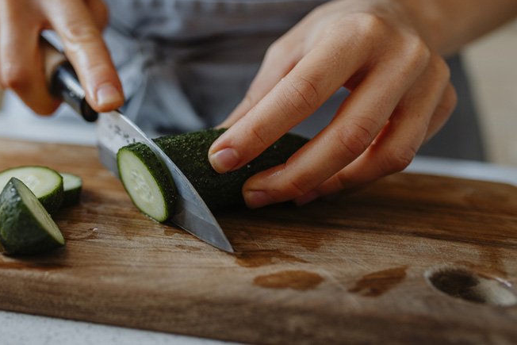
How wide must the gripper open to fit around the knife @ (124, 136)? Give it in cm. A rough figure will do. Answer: Something like 3 cm.
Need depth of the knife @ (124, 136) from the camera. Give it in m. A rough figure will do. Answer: Around 0.56 m.
